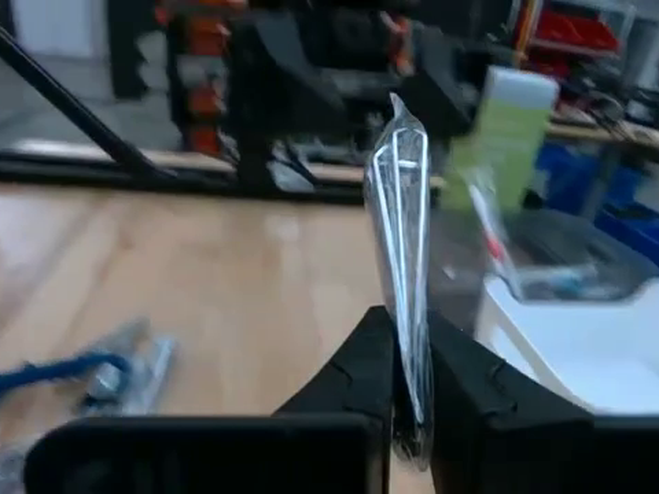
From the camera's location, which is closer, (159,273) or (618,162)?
(159,273)

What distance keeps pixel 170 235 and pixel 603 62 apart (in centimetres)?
441.5

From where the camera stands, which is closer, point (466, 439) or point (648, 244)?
point (466, 439)

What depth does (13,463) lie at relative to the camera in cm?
24.7

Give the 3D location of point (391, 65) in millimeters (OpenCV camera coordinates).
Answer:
(35, -101, 247)

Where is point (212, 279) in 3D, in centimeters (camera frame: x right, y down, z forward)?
(-11.2, 3.1, 43.6)

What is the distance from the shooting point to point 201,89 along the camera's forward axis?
8.85 inches

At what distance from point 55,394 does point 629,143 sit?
280.3 centimetres

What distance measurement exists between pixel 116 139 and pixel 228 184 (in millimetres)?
148

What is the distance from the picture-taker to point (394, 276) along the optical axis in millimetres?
93

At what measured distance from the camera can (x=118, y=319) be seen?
0.369 metres

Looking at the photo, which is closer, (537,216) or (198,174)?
(537,216)

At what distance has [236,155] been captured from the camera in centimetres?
60.5

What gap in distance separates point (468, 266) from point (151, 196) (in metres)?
0.419

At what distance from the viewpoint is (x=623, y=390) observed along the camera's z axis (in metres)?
0.352

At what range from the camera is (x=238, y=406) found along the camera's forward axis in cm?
30.2

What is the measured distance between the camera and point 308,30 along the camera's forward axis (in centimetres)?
23.3
